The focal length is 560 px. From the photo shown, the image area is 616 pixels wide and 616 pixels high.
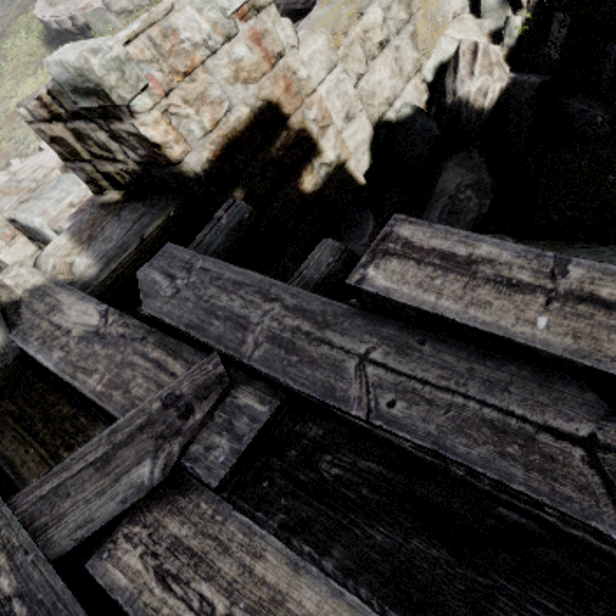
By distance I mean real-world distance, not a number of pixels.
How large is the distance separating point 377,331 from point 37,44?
1815 centimetres

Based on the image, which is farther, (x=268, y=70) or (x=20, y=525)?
(x=268, y=70)

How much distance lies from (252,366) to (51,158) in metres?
7.43

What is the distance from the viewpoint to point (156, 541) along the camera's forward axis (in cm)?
196

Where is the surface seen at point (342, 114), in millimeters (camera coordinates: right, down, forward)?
(290, -1608, 4464)

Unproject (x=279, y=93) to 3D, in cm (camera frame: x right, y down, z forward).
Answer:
(-19, -148, 374)

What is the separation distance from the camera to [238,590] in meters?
1.72

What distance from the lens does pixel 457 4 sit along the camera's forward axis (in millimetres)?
5831

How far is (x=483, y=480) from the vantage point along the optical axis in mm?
1576

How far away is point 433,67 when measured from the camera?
18.2 ft

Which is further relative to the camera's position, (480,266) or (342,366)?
(342,366)

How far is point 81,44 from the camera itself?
9.76 feet

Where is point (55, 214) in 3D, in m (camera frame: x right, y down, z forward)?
(-2.96, -1.17, 7.08)

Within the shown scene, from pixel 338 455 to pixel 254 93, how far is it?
2.60m

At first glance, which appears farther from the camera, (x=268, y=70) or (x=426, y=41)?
(x=426, y=41)

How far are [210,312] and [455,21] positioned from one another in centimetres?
508

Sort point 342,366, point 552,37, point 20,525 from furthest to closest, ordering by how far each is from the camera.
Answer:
point 552,37 > point 20,525 > point 342,366

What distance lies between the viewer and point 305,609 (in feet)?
5.26

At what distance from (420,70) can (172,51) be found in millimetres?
3270

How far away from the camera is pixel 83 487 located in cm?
220

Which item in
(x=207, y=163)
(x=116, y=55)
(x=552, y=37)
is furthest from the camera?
(x=552, y=37)

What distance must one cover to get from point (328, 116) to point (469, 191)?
5.13ft

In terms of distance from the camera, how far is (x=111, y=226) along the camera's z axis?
3.71 meters
